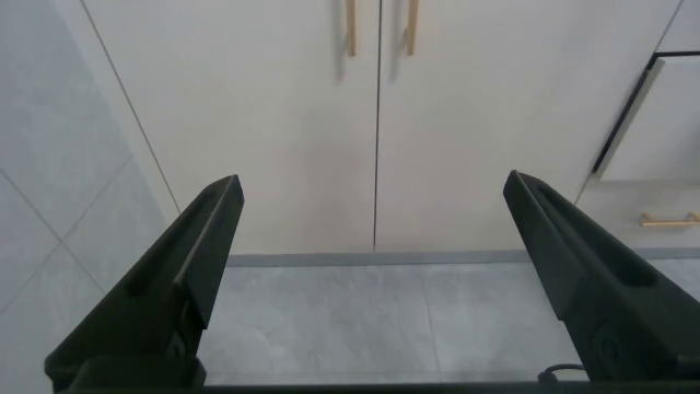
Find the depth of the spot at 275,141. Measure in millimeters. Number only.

618

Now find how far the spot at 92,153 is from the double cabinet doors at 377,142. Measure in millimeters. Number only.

442

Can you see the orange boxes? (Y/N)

N

